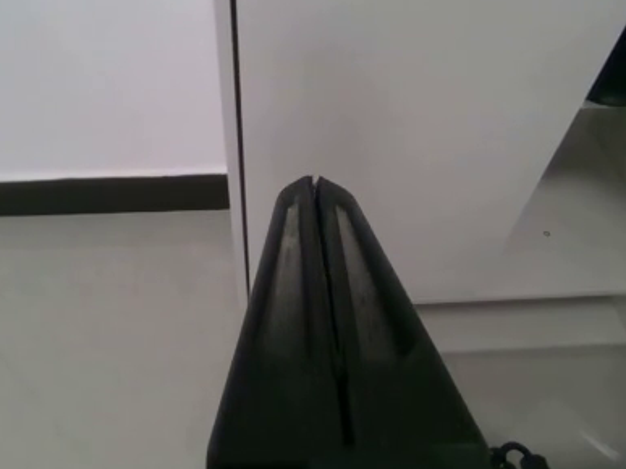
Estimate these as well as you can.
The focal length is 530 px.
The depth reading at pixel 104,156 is 67.7 centimetres.
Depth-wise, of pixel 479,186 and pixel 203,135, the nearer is pixel 479,186.
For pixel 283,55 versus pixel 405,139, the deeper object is pixel 405,139.
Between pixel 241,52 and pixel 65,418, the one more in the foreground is pixel 241,52.
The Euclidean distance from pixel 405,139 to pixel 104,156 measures 45.5 centimetres.
